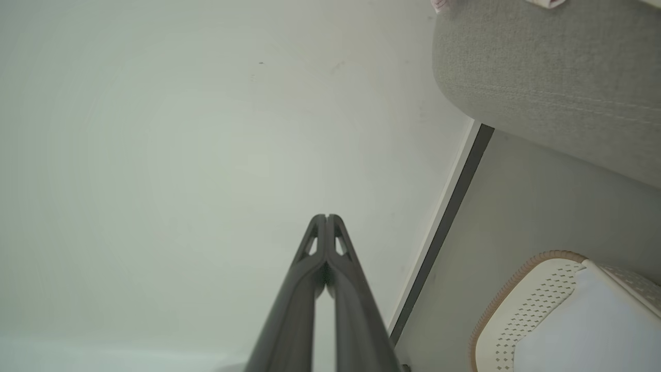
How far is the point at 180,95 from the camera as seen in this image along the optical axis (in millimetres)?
551

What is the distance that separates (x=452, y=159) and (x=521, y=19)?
526 millimetres

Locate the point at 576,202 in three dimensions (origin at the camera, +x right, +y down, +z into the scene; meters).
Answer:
(0.442, -0.005, 0.435)

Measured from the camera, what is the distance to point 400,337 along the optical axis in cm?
101.6

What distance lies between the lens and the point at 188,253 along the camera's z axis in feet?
2.47

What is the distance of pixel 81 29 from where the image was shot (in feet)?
1.55

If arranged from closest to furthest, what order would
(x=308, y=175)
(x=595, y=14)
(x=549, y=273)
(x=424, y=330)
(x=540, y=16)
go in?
(x=595, y=14)
(x=540, y=16)
(x=549, y=273)
(x=308, y=175)
(x=424, y=330)

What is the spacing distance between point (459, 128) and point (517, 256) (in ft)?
1.10

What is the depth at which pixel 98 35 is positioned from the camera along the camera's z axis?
482 millimetres

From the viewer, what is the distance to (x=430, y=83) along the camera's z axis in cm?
58.1

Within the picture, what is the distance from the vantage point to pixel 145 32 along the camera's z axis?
19.28 inches

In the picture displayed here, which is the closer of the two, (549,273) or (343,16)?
(549,273)

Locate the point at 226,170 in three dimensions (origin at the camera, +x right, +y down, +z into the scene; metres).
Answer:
(-0.265, -0.089, 0.643)

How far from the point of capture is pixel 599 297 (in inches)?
13.63

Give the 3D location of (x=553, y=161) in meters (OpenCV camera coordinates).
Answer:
(0.442, -0.087, 0.483)

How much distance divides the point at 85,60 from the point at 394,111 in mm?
682

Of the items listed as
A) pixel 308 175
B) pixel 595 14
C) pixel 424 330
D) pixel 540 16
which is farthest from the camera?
pixel 424 330

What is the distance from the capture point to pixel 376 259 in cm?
82.2

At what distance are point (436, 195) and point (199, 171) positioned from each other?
0.65 meters

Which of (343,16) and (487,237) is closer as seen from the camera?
(343,16)

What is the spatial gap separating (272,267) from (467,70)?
71.9 centimetres

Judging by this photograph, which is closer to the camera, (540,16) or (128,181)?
(540,16)

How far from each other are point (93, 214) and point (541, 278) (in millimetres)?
1020
